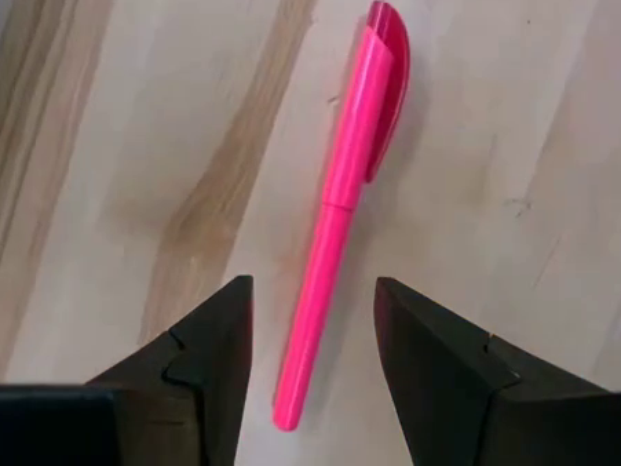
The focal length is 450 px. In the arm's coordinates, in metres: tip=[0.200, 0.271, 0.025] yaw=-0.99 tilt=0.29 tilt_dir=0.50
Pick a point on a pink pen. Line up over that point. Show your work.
Pink pen: pixel (340, 207)
Spot straight below the gripper: (311, 276)
Gap right in the picture ≈ 0.008 m
Gap up in the picture ≈ 0.022 m
Picture right, in the arm's axes = (cos(yaw), sin(yaw)) = (cos(-0.99), sin(-0.99)) = (0.549, -0.836)
Picture up, in the arm's axes = (-sin(yaw), cos(yaw)) = (0.836, 0.549)
Move = gap right × picture right + gap up × picture up = 0.008 × (0.549, -0.836) + 0.022 × (0.836, 0.549) = (0.023, 0.005) m
Goal = tip + move = (0.200, 0.271) + (0.023, 0.005) = (0.223, 0.276) m
Distance to move = √(0.023² + 0.005²) = 0.024 m
Lined up to begin with (within 0.02 m)? 0.024 ≥ 0.02, so no
